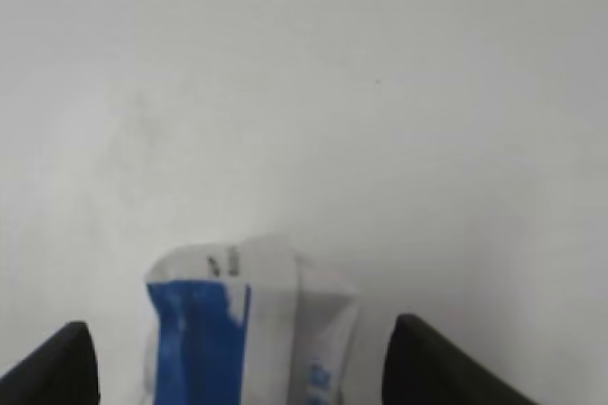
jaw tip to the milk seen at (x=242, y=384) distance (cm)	4.1
